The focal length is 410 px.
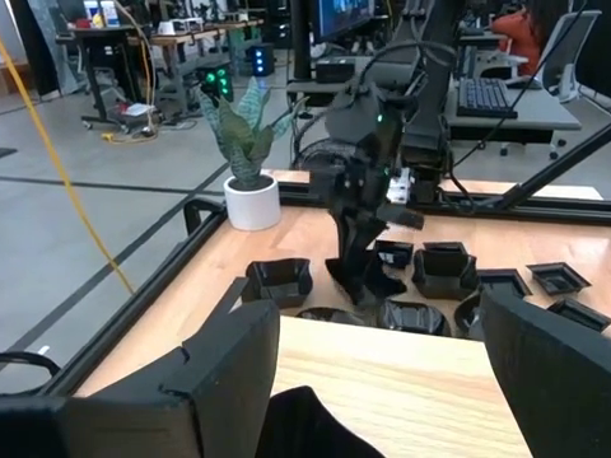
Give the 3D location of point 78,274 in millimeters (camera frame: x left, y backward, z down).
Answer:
(1152, -2182, 231)

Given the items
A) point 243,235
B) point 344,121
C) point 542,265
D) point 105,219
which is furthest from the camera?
point 105,219

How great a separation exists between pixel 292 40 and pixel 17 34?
5.463 meters

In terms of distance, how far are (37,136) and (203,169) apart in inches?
80.88

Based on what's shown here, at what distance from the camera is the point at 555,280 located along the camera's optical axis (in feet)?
1.813

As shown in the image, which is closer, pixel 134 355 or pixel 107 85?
pixel 134 355

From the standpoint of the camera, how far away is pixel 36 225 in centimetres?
268.0

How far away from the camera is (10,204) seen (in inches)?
117.27

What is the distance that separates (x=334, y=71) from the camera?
1157mm

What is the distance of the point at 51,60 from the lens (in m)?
5.191

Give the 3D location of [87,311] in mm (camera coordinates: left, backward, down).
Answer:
(973, -1914, 369)

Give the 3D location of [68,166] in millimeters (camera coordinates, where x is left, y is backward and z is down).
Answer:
(1978, -3597, -527)

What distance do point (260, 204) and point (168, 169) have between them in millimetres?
2928

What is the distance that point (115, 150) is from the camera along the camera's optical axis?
3.888m

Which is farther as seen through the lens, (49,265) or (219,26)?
(219,26)

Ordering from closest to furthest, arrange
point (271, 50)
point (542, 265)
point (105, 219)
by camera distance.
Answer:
point (542, 265) < point (105, 219) < point (271, 50)

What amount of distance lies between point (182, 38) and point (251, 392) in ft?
16.780

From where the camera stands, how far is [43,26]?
4935 mm

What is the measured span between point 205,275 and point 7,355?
1.092 m

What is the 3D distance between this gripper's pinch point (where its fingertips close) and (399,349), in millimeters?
190

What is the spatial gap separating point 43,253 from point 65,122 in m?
2.998

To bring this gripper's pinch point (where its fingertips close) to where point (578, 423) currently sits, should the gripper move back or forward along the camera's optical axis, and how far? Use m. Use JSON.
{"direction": "back", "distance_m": 0.043}

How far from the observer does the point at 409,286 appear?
0.577 metres

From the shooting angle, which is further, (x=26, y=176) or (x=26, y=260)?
(x=26, y=176)

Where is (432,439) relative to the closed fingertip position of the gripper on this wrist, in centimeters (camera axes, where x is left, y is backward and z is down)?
(-5.1, -11.3, 9.7)

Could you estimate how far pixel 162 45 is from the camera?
4405 mm

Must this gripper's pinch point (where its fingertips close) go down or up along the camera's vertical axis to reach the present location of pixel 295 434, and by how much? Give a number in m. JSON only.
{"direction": "down", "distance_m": 0.095}
